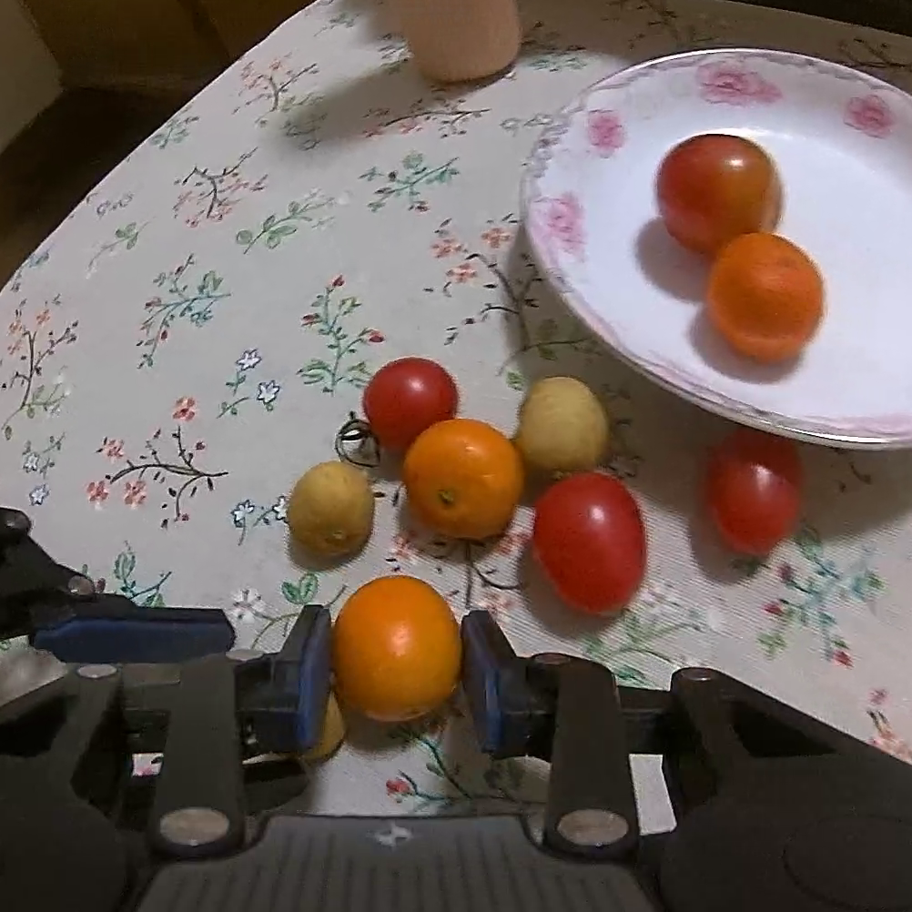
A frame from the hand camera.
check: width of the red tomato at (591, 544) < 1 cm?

Nope.

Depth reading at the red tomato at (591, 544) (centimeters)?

Roughly 15.3 cm from the viewpoint.

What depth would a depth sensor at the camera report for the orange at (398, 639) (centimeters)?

It's 13.4 cm away.

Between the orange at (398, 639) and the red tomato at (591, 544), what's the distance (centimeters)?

I'd say 5.2 cm.

